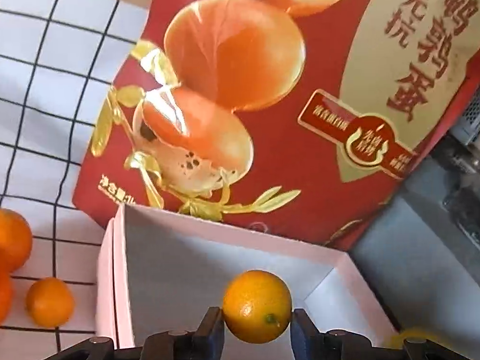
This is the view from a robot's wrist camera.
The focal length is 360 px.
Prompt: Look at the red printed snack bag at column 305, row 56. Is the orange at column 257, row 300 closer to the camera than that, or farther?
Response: closer

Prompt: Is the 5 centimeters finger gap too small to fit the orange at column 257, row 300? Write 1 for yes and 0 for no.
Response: 0

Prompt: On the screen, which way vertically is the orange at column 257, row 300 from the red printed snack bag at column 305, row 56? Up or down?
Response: down

